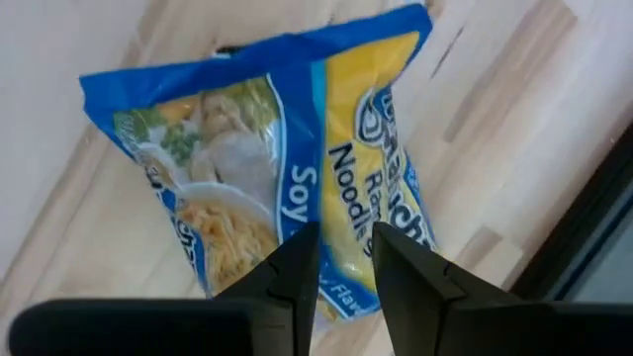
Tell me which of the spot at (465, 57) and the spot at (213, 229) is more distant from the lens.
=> It would be the spot at (465, 57).
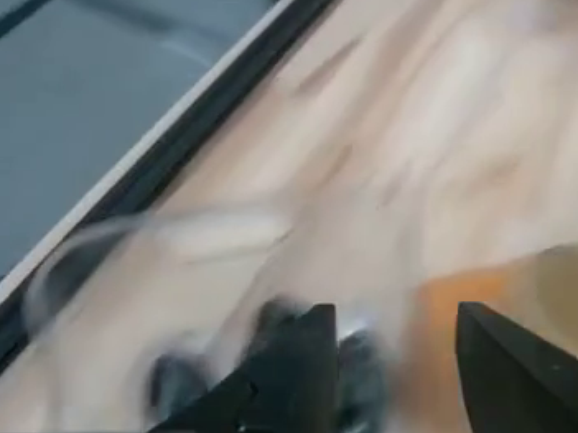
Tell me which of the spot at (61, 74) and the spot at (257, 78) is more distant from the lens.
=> It would be the spot at (61, 74).
